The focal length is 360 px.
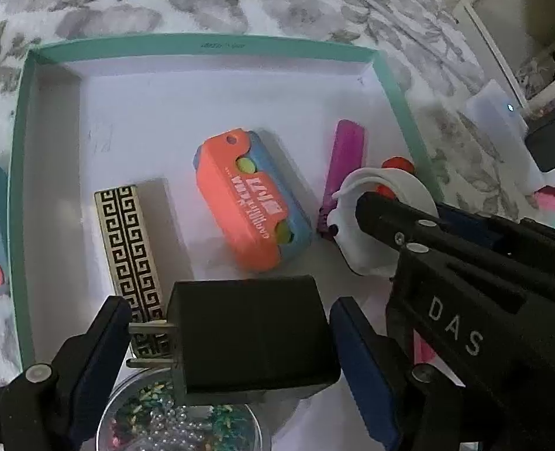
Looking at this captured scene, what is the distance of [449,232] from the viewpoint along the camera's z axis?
12.1 centimetres

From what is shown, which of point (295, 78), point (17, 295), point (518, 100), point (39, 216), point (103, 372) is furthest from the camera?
point (518, 100)

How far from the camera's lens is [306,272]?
19.0cm

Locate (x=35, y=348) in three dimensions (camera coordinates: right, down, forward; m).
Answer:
(-0.105, 0.057, 0.127)

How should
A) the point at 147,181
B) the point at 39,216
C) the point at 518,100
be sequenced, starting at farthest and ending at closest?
the point at 518,100, the point at 147,181, the point at 39,216

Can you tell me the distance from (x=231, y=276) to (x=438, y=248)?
0.101m

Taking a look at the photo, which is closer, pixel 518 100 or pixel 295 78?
pixel 295 78

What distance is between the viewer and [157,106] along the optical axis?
18.6 cm

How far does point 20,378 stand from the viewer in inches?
2.42

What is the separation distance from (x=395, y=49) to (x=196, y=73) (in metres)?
0.193

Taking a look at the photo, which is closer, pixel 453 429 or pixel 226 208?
pixel 453 429

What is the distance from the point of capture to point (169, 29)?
0.207 metres

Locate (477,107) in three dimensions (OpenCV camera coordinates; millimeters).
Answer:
(198, -110, 297)

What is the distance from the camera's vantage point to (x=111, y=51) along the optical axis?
16.7 centimetres

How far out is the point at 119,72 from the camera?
0.597 feet

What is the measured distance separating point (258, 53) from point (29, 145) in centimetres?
14.5

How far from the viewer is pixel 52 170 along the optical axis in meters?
0.155

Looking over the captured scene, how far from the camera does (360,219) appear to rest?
6.20 inches

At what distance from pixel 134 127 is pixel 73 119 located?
35 mm

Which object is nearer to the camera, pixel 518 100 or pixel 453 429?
pixel 453 429

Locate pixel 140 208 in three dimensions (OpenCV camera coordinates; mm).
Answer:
(-67, -8, 167)

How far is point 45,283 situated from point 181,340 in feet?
0.288

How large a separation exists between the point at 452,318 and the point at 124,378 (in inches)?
5.37
